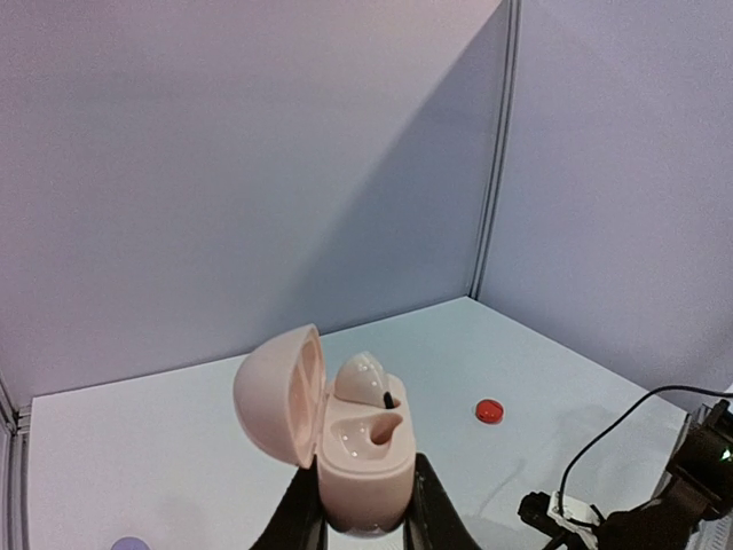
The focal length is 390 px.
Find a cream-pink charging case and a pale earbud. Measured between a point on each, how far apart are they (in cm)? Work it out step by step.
Cream-pink charging case: at (291, 415), depth ≈ 7.4 cm
Pale earbud: at (362, 383), depth ≈ 8.9 cm
Gap across the image ≈ 1.4 cm
Depth gap = 8.9 - 7.4 = 1.5 cm
Total distance = √(gap across the image² + depth gap²) = √(1.4² + 1.5²) = 2.1 cm
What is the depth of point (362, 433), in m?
0.08
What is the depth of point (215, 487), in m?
0.43
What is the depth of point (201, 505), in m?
0.40
